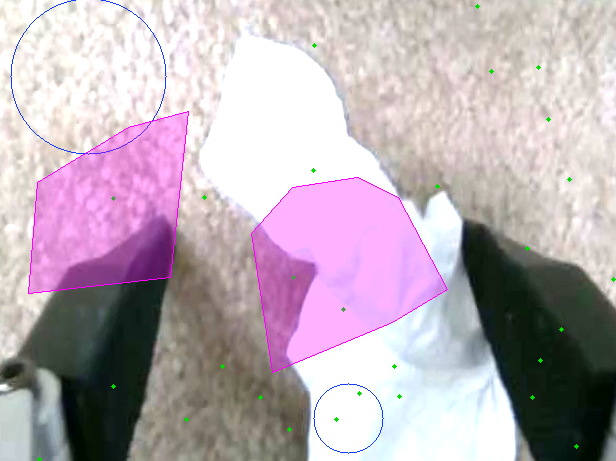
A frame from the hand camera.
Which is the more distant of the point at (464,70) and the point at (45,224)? The point at (464,70).
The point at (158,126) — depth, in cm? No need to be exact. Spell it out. Fourteen centimetres.
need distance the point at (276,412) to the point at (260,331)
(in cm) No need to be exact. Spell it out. Two centimetres.
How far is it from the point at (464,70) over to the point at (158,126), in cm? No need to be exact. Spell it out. Nine centimetres.
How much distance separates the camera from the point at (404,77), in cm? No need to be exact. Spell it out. Sixteen centimetres.
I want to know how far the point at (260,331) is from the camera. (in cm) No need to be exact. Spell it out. Fifteen centimetres.
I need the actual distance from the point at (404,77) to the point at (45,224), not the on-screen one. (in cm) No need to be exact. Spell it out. Eleven centimetres.
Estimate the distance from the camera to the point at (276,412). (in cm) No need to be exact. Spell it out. Fifteen centimetres.
